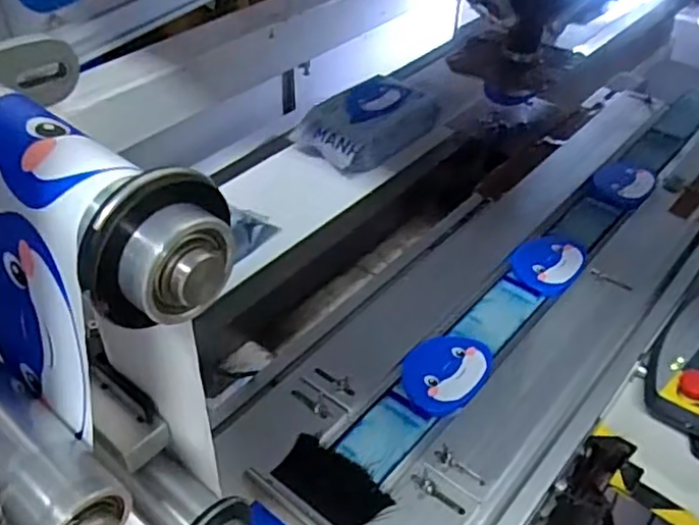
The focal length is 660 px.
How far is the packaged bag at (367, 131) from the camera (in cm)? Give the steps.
Edge pixels: (295, 142), (440, 107)
Real span ≈ 20.7 cm
Span in pixels = sqrt((440 - 295)^2 + (142 - 107)^2) = 149 px
Distance from the camera = focal length * real span / span in pixels = 660 * 20.7 / 149 = 91.7 cm
